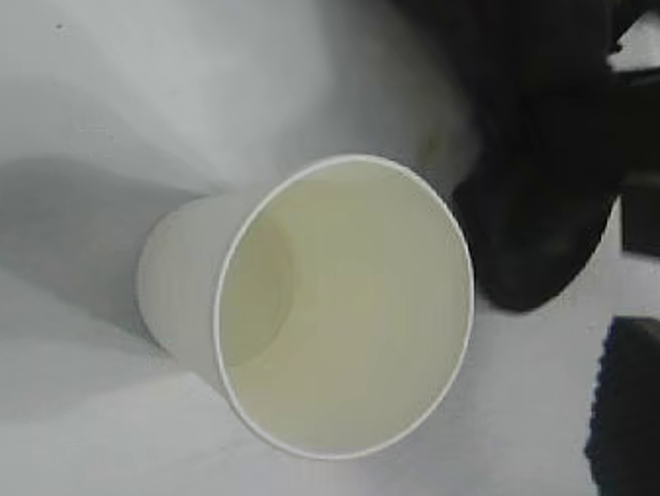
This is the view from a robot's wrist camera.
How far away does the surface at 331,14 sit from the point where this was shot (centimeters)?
33.2
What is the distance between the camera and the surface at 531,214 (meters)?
0.342
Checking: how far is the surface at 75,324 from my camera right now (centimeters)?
29.1
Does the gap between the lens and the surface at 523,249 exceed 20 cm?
yes
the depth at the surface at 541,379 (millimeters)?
383
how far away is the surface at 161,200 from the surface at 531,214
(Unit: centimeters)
12.4
